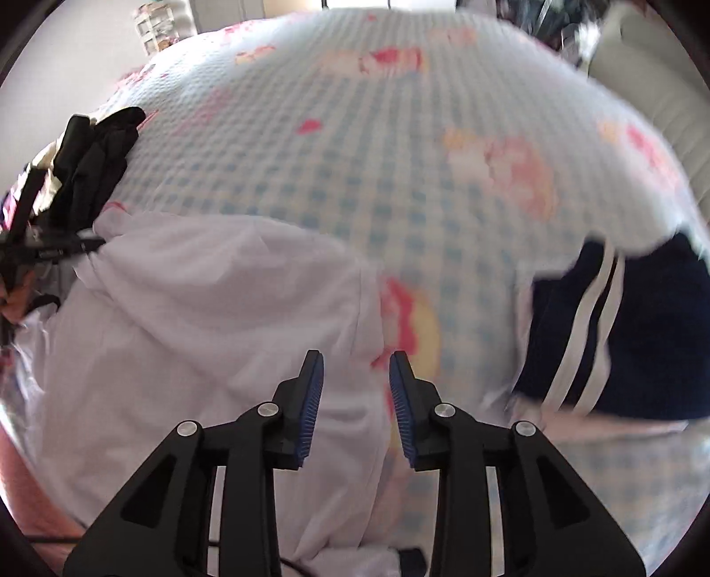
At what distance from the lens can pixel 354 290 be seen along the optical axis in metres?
0.206

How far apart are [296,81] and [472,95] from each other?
0.309 m

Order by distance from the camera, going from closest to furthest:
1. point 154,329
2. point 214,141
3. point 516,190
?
1. point 154,329
2. point 516,190
3. point 214,141

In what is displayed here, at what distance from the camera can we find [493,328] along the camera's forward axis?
19.6 centimetres

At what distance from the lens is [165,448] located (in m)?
0.053

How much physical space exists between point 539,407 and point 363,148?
0.301 m

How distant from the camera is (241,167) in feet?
0.934

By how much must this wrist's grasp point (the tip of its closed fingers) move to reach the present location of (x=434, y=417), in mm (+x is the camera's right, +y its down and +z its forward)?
(23, 1, -58)

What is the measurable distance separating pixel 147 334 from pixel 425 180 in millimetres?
307

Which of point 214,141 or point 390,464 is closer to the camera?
point 390,464

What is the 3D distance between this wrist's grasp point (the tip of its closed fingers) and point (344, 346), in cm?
5.7

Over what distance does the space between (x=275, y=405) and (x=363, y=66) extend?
22.54 inches

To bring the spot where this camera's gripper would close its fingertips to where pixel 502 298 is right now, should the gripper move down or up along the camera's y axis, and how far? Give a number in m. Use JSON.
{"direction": "up", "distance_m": 0.028}

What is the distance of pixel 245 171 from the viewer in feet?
0.921

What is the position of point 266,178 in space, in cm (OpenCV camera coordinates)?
(-9.3, -12.1, 27.2)

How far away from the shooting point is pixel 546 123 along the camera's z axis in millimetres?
278

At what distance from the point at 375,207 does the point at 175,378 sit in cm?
23.1

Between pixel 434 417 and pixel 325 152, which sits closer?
pixel 434 417

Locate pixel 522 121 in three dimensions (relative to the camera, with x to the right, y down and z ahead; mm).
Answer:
(255, -250, 292)

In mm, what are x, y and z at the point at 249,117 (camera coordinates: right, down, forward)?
(-159, -265, 341)

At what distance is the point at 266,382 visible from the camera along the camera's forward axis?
0.563ft

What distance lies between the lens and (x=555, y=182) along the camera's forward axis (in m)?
0.242

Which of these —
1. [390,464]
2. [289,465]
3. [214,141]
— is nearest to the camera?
[289,465]

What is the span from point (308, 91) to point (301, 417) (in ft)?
1.536

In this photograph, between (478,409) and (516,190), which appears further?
(516,190)

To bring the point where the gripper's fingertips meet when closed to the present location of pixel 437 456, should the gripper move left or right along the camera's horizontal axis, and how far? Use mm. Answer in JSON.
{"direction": "right", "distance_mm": 22}

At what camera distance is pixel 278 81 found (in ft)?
1.270
